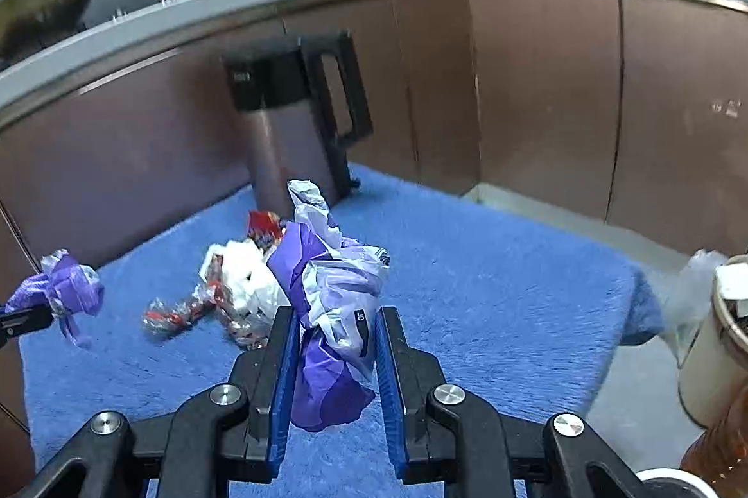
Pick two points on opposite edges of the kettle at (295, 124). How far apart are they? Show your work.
True span ≈ 17.5 cm
Edges: (242, 137), (368, 107)
Span in the image = √((368 - 242)² + (137 - 107)²) = 130 px
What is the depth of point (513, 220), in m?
0.453
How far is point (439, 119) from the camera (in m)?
1.018
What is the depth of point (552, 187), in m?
1.028
